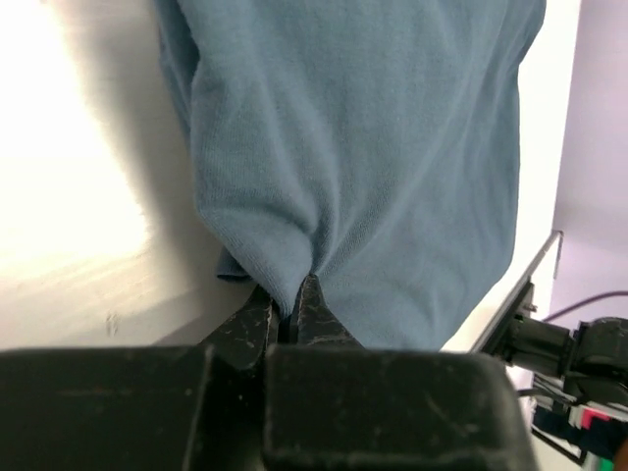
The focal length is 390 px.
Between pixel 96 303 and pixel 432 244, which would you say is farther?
pixel 432 244

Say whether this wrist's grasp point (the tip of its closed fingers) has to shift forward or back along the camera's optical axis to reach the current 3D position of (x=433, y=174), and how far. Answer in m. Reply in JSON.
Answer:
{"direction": "forward", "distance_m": 0.064}

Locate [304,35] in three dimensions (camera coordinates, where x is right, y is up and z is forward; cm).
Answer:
(-0.1, 6.3, 11.8)

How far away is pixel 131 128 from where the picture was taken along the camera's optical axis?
0.102 meters

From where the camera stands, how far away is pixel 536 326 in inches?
18.16

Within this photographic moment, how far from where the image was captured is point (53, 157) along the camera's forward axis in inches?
3.54

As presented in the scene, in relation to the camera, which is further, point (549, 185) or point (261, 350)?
point (549, 185)

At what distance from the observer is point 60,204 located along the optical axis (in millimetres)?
93

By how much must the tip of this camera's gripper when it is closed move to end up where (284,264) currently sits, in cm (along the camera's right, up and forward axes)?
(-0.2, 0.9, -3.1)

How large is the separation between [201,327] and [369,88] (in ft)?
0.342

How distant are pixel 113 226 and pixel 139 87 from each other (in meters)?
0.038

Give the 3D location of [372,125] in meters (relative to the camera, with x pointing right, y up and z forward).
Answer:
(0.025, 0.044, 0.148)

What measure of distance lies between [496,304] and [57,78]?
1.482 ft

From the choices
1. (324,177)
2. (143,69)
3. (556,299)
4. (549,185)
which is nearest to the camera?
(143,69)

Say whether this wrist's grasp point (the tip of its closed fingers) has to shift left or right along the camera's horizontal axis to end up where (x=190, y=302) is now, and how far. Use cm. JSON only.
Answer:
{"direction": "left", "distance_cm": 3.3}

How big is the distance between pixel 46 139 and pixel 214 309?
2.82 inches

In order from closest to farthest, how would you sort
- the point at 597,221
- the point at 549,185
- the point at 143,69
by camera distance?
the point at 143,69 < the point at 549,185 < the point at 597,221

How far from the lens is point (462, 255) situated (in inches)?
10.33

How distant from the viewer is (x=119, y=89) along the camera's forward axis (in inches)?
3.85

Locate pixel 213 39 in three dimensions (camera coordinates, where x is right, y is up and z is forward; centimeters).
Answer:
(-2.3, 4.9, 9.4)

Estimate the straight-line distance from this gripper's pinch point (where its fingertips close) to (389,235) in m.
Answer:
0.062

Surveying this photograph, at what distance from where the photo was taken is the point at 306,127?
0.124m

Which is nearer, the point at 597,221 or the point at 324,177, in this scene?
the point at 324,177

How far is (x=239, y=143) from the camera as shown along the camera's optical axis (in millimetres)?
106

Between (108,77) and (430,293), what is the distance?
19.1 cm

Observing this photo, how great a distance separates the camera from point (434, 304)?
229 millimetres

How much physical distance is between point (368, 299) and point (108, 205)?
122mm
